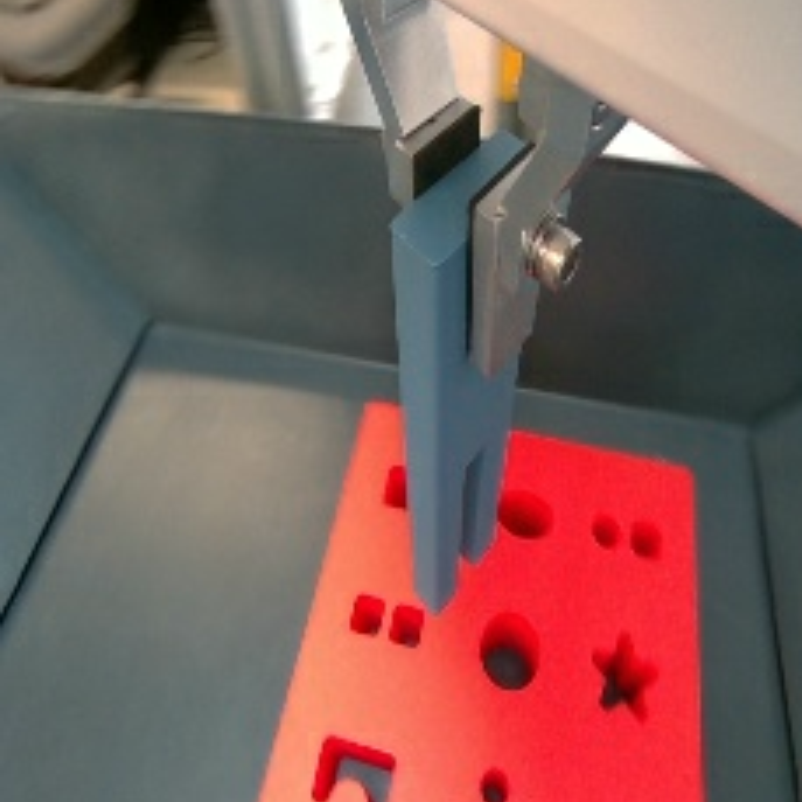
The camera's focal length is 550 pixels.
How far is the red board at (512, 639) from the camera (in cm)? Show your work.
Actual size ≈ 22.8 cm
Opposite edges: (306, 639), (695, 639)
Apparent size = 695 − 306 = 389 px
Depth = focal length × actual size ÷ apparent size = 550 × 22.8 ÷ 389 = 32.2 cm
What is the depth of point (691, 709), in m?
0.300
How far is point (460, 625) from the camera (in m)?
0.325
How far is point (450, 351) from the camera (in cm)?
14.0
